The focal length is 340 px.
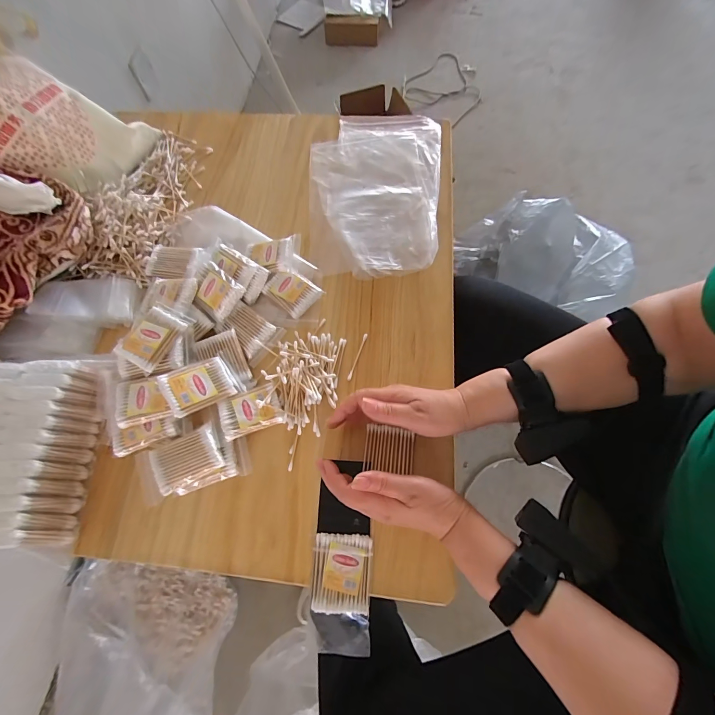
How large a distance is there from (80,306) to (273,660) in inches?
29.33

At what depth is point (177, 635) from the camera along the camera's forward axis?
27.01 inches

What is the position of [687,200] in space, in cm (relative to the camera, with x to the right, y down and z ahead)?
(112.3, -53.5, 114.5)

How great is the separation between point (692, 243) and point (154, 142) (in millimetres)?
1555

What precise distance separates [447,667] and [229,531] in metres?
0.311

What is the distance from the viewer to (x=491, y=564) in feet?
0.972

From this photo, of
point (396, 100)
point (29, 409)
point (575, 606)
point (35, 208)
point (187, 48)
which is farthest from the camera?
point (187, 48)

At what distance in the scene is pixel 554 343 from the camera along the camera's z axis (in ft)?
1.168

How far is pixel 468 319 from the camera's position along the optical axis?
51.2 centimetres

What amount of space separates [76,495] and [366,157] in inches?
25.82

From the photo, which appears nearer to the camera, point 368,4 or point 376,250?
point 376,250

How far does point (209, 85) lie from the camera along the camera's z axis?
1.147 metres

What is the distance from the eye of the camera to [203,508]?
1.301 ft

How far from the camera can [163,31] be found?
3.238 ft

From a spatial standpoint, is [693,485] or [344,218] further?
[344,218]

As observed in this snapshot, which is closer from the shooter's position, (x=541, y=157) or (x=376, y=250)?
(x=376, y=250)

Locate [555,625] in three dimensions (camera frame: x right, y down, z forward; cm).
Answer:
(15.2, 20.6, 25.8)

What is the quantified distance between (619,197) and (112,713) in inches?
72.73

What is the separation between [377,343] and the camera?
471 millimetres

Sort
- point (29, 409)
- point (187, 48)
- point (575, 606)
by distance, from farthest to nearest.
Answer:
point (187, 48), point (29, 409), point (575, 606)

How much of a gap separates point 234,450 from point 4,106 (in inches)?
22.96

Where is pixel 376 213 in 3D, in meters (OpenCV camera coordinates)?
(0.030, -0.233, 0.543)

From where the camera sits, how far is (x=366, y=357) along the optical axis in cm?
46.4
